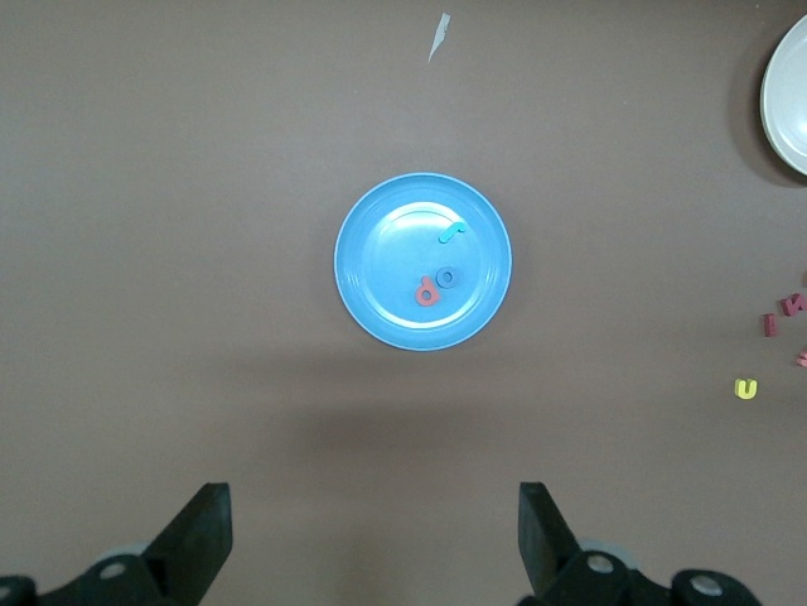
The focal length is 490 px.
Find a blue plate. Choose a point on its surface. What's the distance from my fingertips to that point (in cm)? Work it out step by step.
Where the fingertips would meet: at (376, 493), depth: about 16.4 cm
Blue plate: at (378, 265), depth: about 56.1 cm
Forward = object depth - fingertip depth = 56.1 - 16.4 = 39.7 cm
Right of the fingertips: about -2.2 cm
Down from the fingertips: about -11.1 cm
Straight-line distance = sqrt(forward^2 + right^2 + down^2) = sqrt(39.7^2 + (-2.2)^2 + (-11.1)^2) = 41.3 cm
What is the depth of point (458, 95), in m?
0.548
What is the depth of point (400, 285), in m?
0.565
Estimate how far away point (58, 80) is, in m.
0.524
